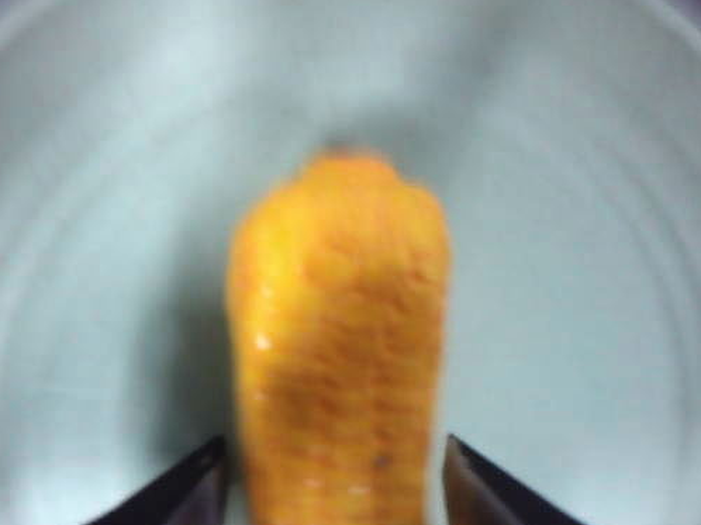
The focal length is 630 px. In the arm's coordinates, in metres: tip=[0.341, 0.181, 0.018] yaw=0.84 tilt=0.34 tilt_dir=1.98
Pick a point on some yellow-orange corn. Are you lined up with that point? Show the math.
Yellow-orange corn: at (341, 417)
Going straight down, the gripper lands at: (335, 452)
Offset right in the image ≈ -0.004 m
Offset up in the image ≈ 0.013 m
Image right, in the arm's axes = (cos(yaw), sin(yaw)) = (cos(0.84), sin(0.84)) = (0.667, 0.745)
Image up, in the arm's axes = (-sin(yaw), cos(yaw)) = (-0.745, 0.667)
Move = offset right * image right + offset up * image up = -0.004 * (0.667, 0.745) + 0.013 * (-0.745, 0.667) = (-0.012, 0.006) m
Goal = tip + move = (0.341, 0.181) + (-0.012, 0.006) = (0.329, 0.187) m
Distance to move = sqrt((-0.012)^2 + 0.006^2) = 0.013 m
Lined up (within 0.02 m)? 0.013 < 0.02, so yes
